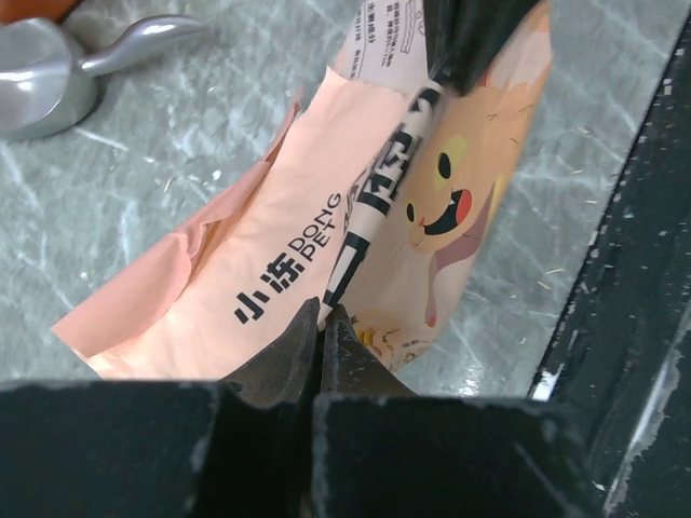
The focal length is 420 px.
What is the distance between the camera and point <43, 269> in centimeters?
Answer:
32.3
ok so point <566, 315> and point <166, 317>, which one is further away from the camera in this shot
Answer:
point <566, 315>
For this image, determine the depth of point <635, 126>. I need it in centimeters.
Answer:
27.1
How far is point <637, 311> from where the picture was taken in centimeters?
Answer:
25.9
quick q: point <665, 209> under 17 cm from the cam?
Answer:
no
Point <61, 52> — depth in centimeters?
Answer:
29.7
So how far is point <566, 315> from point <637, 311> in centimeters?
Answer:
4.2
